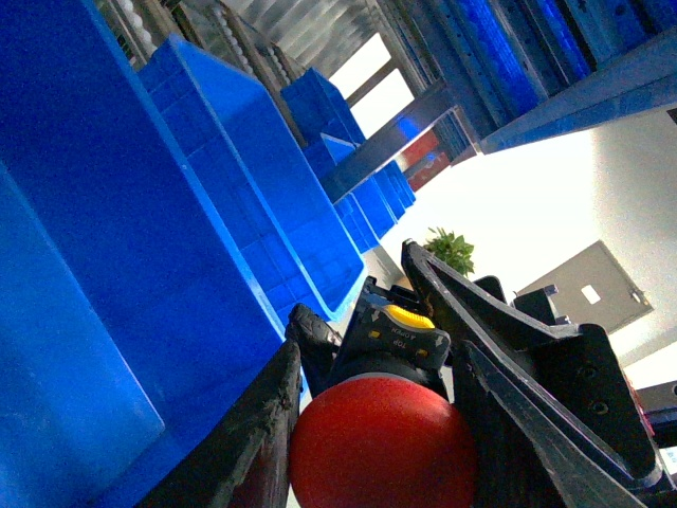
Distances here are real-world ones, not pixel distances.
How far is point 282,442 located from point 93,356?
401mm

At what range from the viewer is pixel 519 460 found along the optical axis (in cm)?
6.6

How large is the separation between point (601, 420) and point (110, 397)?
15.66 inches

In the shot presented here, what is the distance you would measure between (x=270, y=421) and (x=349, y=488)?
22 millimetres

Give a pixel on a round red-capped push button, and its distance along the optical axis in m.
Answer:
(379,445), 0.079 m

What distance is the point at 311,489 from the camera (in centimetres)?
7.9

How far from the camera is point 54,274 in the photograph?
397 millimetres

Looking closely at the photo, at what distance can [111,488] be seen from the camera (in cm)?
35.8

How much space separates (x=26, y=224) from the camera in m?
0.395

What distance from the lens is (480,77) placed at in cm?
76.9

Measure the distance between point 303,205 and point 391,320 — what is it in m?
0.804

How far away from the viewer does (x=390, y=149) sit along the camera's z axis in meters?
0.945

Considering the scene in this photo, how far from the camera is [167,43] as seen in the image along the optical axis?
535 millimetres

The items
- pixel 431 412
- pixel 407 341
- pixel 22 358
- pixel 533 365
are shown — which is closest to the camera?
pixel 431 412

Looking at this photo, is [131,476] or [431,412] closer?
[431,412]

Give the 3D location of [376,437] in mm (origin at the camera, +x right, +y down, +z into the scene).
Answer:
(7, 34, 79)

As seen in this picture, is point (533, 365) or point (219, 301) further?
point (219, 301)

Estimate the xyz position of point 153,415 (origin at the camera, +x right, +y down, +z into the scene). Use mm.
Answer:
(-180, 152, 409)
